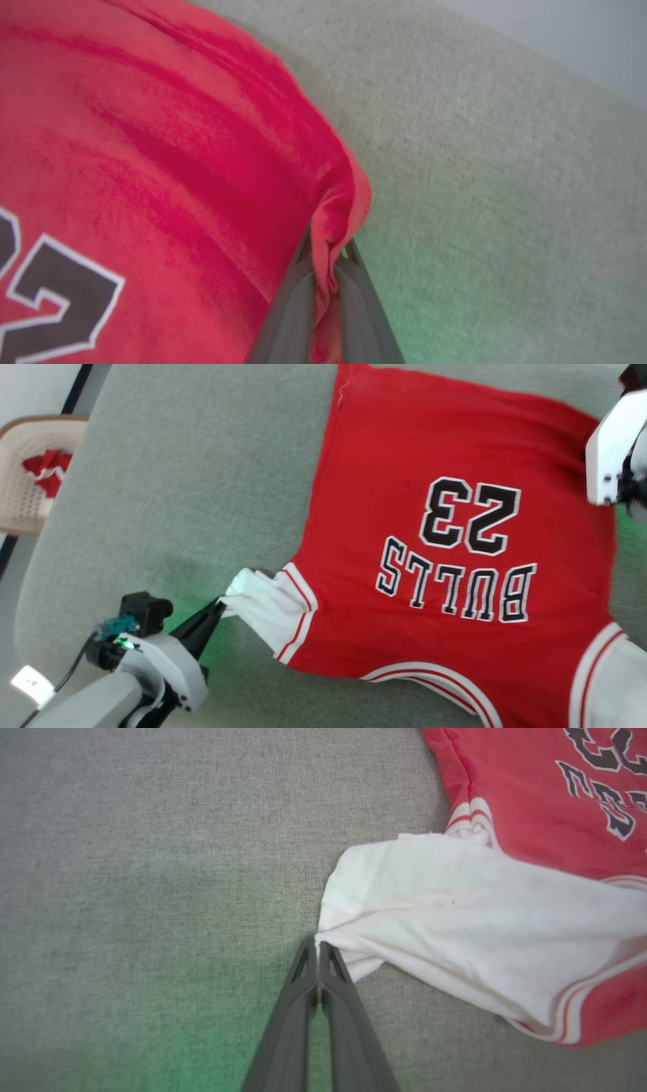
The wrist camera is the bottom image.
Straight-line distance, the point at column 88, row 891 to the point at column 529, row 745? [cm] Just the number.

24.9

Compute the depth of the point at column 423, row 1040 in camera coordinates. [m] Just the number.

0.094

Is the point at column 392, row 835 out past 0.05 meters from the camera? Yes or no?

Yes

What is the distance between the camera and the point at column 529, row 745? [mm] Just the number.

149

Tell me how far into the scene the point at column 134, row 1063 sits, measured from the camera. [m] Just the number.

0.084

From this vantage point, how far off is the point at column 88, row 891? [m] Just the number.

0.097

